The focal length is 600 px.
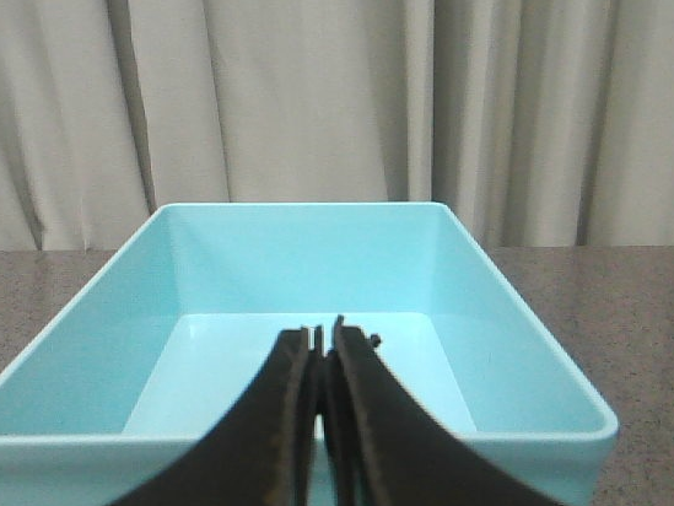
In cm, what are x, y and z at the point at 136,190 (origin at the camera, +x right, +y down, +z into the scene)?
(-22.8, -7.1, 67.8)

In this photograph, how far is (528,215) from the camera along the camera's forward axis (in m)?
0.744

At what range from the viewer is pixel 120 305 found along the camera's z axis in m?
0.386

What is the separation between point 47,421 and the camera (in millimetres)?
284

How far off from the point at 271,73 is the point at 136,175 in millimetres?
191

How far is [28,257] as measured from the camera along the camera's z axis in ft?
2.236

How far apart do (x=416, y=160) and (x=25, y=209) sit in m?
0.457

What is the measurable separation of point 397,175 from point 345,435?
626 mm

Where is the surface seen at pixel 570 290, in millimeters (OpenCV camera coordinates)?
(229, 36, 606)

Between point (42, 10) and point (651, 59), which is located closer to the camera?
point (42, 10)

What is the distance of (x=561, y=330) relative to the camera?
0.521m

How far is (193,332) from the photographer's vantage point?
50.3 cm

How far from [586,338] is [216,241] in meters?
0.319

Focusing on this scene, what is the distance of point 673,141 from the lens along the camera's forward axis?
686mm

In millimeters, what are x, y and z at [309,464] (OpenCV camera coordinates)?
(-5, 37, 108)

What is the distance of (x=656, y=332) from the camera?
52.4 centimetres

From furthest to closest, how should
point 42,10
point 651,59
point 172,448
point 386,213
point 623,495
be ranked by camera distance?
1. point 651,59
2. point 42,10
3. point 386,213
4. point 623,495
5. point 172,448

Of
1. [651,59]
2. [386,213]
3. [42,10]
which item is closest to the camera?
[386,213]

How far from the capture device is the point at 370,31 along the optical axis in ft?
2.096

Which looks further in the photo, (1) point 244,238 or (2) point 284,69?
(2) point 284,69

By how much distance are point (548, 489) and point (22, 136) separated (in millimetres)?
647

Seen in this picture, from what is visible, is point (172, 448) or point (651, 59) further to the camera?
point (651, 59)

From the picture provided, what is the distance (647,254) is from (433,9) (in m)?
0.370
